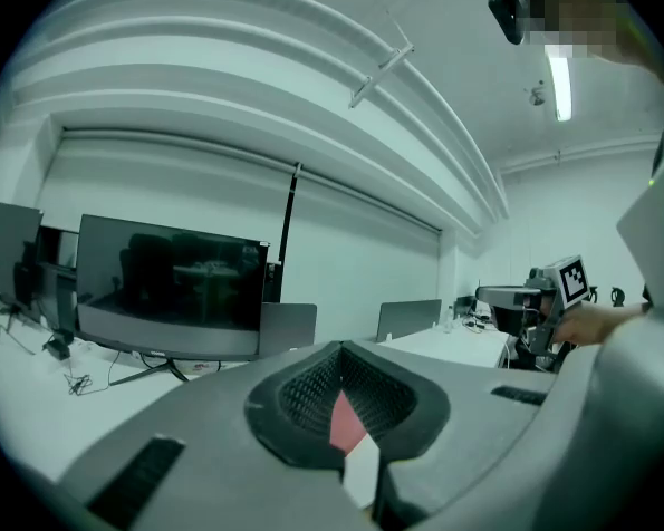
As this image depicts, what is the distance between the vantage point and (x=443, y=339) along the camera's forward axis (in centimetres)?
99.6

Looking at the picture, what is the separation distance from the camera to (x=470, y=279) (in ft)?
6.465

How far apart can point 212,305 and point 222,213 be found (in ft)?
1.911

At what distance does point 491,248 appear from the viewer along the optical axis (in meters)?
1.957

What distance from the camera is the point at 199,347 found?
0.392 m

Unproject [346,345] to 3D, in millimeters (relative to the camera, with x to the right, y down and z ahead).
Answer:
(9, 52, 105)

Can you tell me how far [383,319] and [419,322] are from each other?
42.3 cm

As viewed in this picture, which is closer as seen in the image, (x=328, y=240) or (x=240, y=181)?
(x=240, y=181)

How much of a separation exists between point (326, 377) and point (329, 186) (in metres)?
1.160

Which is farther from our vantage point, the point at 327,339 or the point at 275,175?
the point at 327,339

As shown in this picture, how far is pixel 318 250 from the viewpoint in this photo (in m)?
1.054

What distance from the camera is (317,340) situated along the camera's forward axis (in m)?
1.043

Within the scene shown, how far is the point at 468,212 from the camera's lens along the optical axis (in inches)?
65.38

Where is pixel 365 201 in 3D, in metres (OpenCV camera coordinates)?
(0.258, -0.498, 1.239)

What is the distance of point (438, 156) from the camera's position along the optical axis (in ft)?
3.009

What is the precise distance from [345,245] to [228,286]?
0.838 meters

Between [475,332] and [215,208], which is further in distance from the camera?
[475,332]

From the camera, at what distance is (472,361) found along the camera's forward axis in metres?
0.647

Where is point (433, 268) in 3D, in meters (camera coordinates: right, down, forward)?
(1.160, 0.039, 1.753)

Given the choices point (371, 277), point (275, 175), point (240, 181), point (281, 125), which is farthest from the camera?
point (371, 277)

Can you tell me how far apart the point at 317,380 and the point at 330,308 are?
1.039 m

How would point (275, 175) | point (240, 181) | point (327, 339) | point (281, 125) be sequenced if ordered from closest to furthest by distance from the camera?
1. point (281, 125)
2. point (240, 181)
3. point (275, 175)
4. point (327, 339)

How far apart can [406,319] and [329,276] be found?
1.977ft
